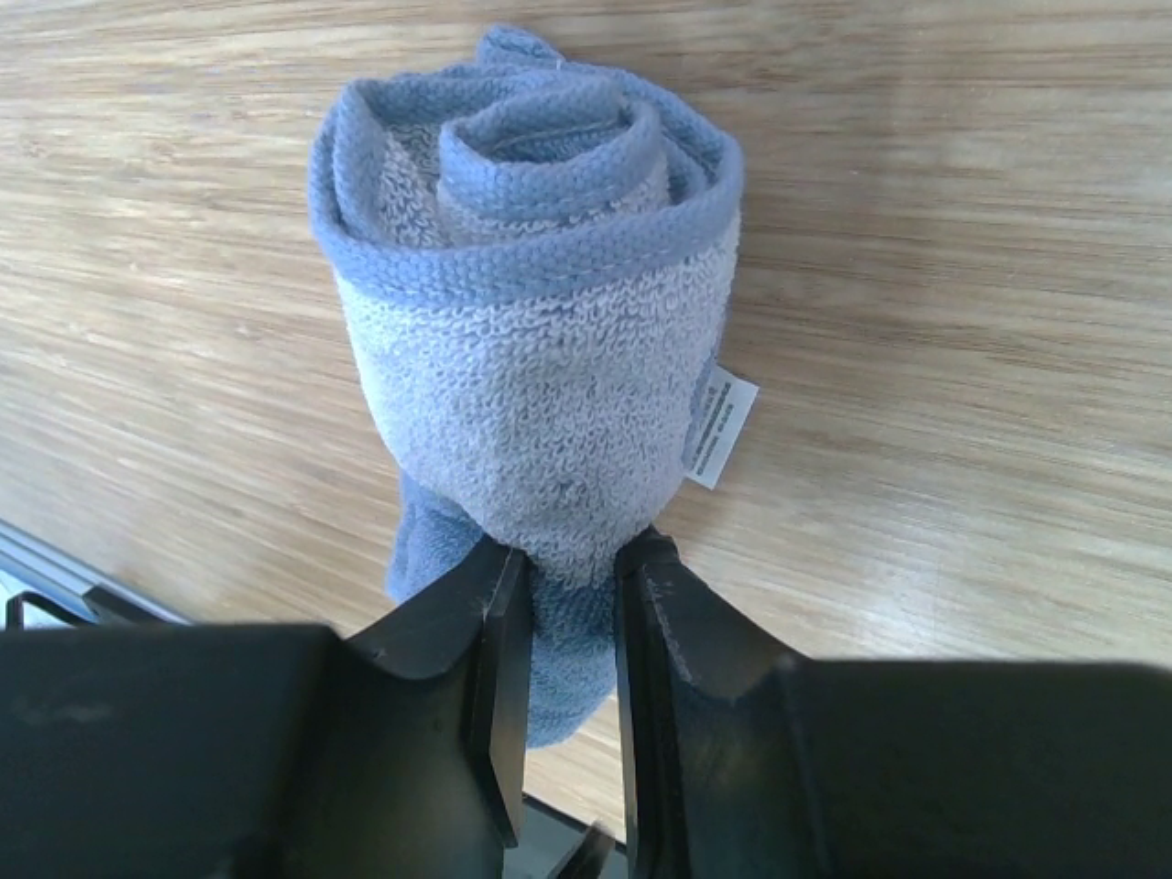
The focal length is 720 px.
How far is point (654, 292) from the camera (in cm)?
8.7
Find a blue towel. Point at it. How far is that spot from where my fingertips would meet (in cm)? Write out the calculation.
Where the fingertips would meet: pixel (575, 525), depth ~ 14.9 cm
Blue towel: pixel (526, 211), depth ~ 8.4 cm
Ahead = object depth - fingertip depth = 8.4 - 14.9 = -6.5 cm
Right of the fingertips ~ -0.5 cm
Down from the fingertips ~ -4.5 cm
Straight-line distance = sqrt(ahead**2 + right**2 + down**2) = sqrt((-6.5)**2 + (-0.5)**2 + (-4.5)**2) = 7.9 cm
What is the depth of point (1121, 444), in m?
0.111
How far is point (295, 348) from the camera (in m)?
0.208
